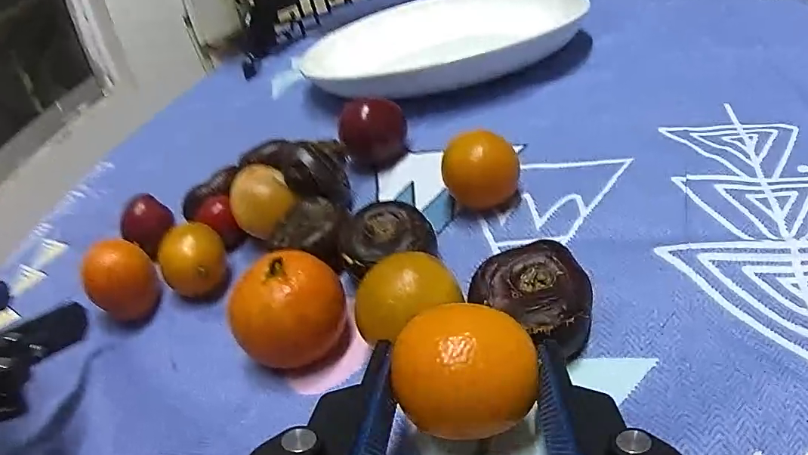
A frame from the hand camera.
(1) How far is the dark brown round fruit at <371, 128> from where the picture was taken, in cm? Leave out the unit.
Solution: 25.1
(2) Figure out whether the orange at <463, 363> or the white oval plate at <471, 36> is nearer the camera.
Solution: orange
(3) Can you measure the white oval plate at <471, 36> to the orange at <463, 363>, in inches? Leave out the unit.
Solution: 15.5
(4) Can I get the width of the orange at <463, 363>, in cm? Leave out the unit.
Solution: 3.5
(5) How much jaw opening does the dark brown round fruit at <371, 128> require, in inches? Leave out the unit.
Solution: 1.5
